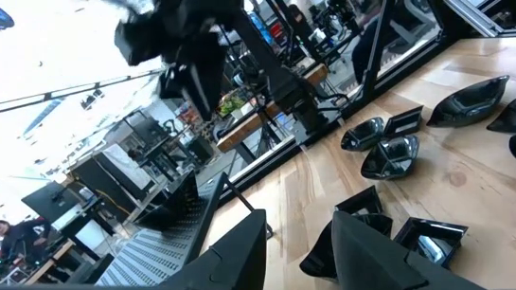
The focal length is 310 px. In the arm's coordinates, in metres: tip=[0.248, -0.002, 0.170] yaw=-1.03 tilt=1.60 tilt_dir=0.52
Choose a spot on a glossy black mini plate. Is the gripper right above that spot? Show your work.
Glossy black mini plate: pixel (467, 107)
Where the gripper would land: below the image
Offset right in the image ≈ 0.198 m
Offset up in the image ≈ 0.312 m
Image right, in the arm's axes = (cos(yaw), sin(yaw)) = (cos(-1.03), sin(-1.03)) = (0.515, -0.857)
Image up, in the arm's axes = (-sin(yaw), cos(yaw)) = (0.857, 0.515)
Move = offset right × image right + offset up × image up = 0.198 × (0.515, -0.857) + 0.312 × (0.857, 0.515) = (0.369, -0.009) m
Target = tip + move = (0.248, -0.002) + (0.369, -0.009) = (0.617, -0.011) m
Length of the move = √(0.369² + (-0.009)²) = 0.369 m
Lined up (within 0.02 m)? 0.369 ≥ 0.02, so no
